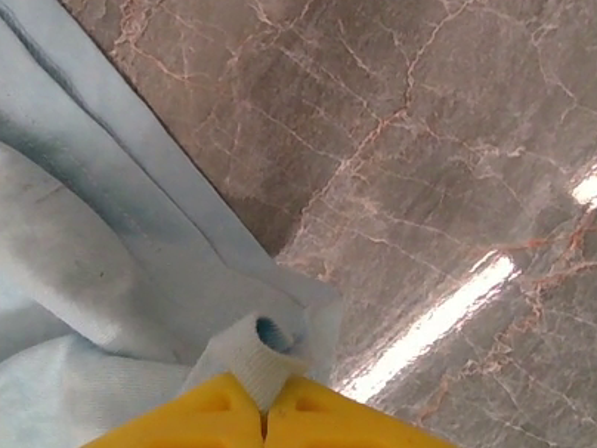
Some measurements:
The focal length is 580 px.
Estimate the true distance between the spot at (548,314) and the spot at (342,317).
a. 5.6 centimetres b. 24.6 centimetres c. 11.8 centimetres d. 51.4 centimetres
a.
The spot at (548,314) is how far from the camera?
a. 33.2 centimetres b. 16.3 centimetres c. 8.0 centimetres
b.
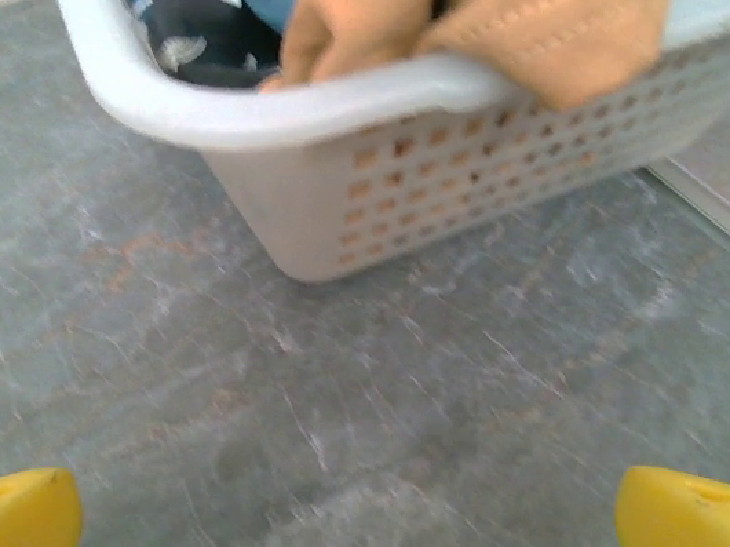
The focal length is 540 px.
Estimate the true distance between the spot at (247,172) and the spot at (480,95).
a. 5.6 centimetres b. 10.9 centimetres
a.
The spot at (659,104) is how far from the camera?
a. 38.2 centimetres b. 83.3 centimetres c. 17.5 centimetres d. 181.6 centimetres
c.
